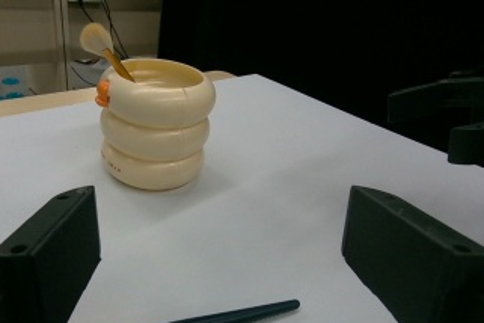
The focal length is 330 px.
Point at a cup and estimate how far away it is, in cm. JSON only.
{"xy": [159, 106], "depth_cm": 25.4}
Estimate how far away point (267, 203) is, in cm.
32.2
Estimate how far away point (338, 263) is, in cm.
26.7
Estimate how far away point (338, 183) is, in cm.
37.1
